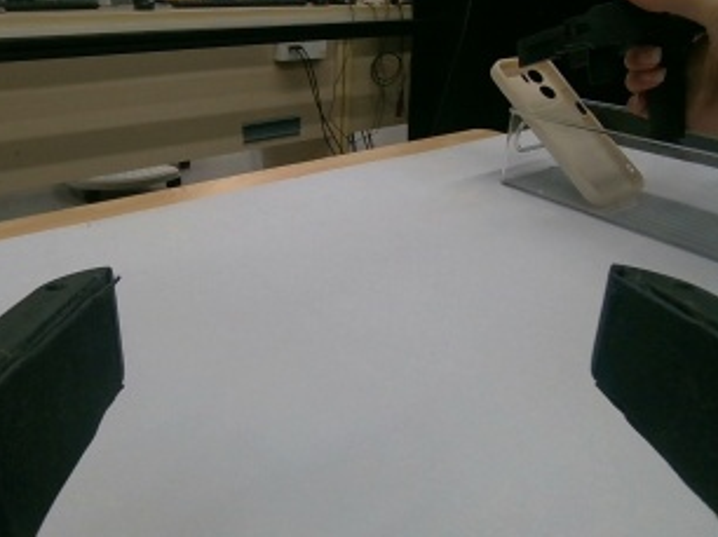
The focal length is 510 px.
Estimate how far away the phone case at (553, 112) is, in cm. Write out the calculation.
True span ≈ 17.6 cm
Endpoints: (510, 59), (627, 203)
Apparent span = sqrt((627 - 510)^2 + (203 - 59)^2) = 186 px
Distance = focal length * true span / apparent span = 510 * 17.6 / 186 = 48.3 cm
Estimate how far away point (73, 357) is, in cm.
7.6
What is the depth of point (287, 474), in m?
0.202
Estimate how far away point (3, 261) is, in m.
0.366
